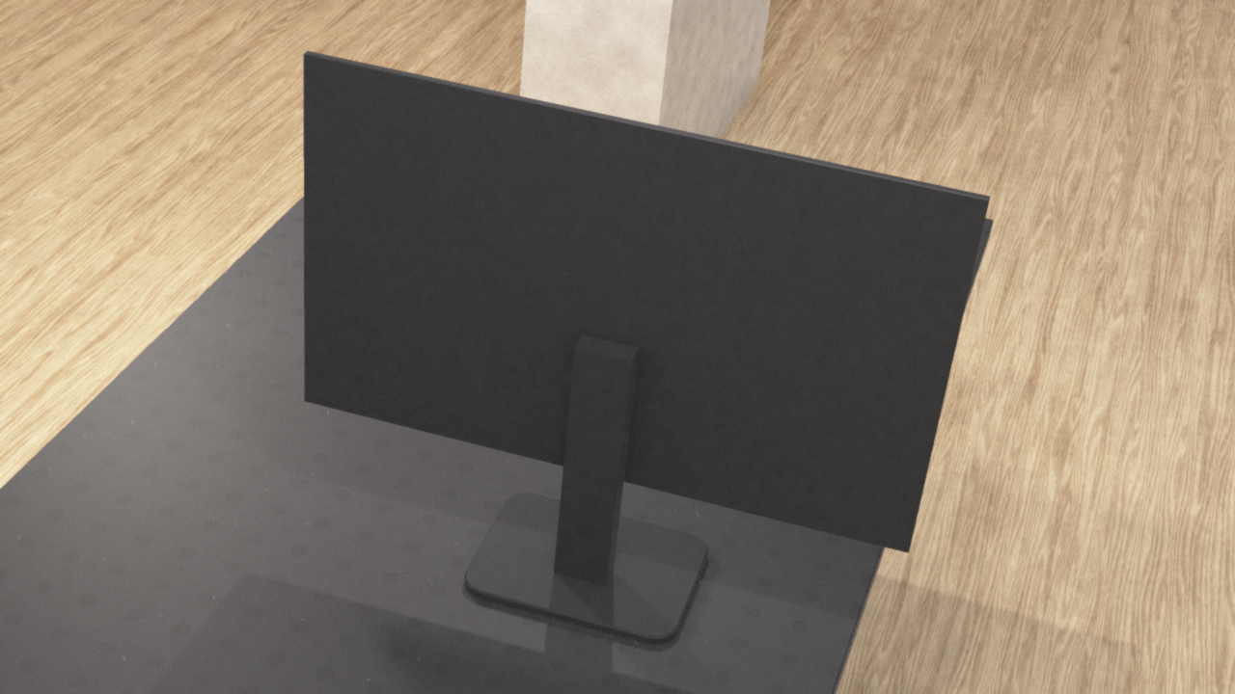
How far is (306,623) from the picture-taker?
1780mm

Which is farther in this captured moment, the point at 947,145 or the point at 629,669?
the point at 947,145

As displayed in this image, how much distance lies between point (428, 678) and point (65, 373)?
5.377ft

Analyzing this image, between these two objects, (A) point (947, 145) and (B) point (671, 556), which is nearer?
(B) point (671, 556)

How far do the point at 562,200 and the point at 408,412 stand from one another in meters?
0.306

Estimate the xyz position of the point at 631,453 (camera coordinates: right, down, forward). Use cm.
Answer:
(1.3, 10.2, 178.7)

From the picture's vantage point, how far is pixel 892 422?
168.5cm

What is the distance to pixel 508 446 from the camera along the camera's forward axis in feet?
5.989

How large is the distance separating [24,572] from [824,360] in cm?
79.8

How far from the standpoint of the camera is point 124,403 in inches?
80.53

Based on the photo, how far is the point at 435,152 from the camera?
167.5 centimetres

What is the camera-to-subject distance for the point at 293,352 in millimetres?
2157

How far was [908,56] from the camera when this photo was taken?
4.578m

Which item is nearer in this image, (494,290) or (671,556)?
(494,290)

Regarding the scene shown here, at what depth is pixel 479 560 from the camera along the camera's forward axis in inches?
73.36

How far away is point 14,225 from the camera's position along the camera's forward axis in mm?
3545

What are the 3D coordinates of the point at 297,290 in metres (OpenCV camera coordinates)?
(-0.389, -0.069, 2.268)

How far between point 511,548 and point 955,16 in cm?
326.7

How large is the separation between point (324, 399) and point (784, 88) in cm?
267.5

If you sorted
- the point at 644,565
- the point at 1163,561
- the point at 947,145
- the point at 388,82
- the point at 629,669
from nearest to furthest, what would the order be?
1. the point at 388,82
2. the point at 629,669
3. the point at 644,565
4. the point at 1163,561
5. the point at 947,145

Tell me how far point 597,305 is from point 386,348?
0.230 m

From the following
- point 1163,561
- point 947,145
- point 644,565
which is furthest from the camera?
point 947,145

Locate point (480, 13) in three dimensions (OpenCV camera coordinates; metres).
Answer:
(-0.337, -0.819, 4.564)
